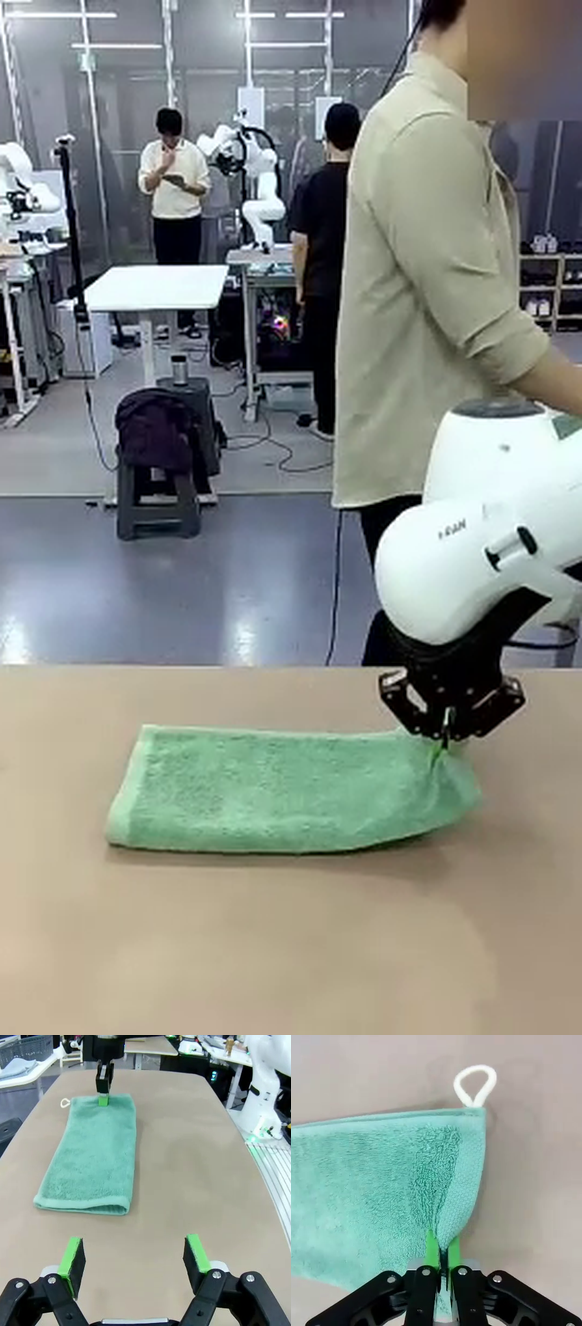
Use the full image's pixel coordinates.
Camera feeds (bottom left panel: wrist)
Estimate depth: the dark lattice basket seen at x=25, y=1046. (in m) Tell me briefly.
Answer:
0.872 m from the camera.
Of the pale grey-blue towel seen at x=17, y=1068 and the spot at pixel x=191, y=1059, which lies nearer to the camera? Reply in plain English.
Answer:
The pale grey-blue towel seen at x=17, y=1068, by the look of it.
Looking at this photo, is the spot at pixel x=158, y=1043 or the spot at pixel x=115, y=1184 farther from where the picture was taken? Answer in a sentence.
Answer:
The spot at pixel x=158, y=1043 lies farther out.
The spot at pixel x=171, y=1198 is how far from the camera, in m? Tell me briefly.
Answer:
Roughly 0.389 m.
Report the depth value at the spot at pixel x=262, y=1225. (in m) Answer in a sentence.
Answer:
The camera is 0.360 m from the spot at pixel x=262, y=1225.
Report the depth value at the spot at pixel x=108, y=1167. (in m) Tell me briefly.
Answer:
0.428 m.
